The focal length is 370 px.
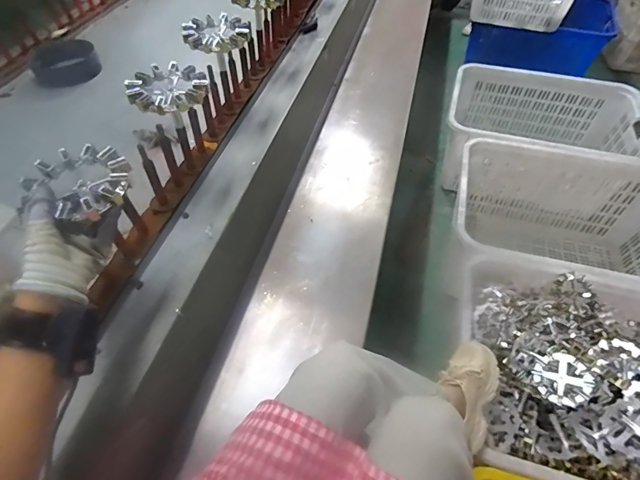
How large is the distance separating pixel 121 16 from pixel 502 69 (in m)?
1.605

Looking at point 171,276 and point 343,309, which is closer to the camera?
point 171,276

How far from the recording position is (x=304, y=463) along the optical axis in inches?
18.55

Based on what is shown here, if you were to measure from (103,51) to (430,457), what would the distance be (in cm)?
119.6

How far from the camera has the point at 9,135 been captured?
0.932 metres

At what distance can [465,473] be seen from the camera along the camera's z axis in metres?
0.441

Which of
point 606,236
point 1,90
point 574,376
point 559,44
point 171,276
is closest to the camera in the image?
point 171,276

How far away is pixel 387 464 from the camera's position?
431 millimetres

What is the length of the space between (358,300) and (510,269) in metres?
0.671

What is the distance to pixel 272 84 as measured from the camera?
957 mm

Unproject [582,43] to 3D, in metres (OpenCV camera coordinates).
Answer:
(1.428, -1.070, 2.036)

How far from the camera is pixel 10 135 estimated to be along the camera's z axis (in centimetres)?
93.3

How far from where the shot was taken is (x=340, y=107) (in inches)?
47.24

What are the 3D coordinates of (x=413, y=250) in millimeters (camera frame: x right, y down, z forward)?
(379, 41, 1516)

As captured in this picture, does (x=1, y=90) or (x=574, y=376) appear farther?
(x=1, y=90)

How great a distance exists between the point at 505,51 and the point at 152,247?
7.945 feet

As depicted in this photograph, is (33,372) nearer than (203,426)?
Yes

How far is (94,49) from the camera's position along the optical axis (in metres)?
1.021

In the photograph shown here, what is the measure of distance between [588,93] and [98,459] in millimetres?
2153

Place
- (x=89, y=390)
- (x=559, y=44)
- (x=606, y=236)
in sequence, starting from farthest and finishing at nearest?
1. (x=559, y=44)
2. (x=606, y=236)
3. (x=89, y=390)

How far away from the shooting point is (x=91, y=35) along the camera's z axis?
1.224 meters

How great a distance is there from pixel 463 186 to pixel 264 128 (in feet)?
2.624

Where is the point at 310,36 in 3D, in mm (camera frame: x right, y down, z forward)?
(-29, -613, 1128)
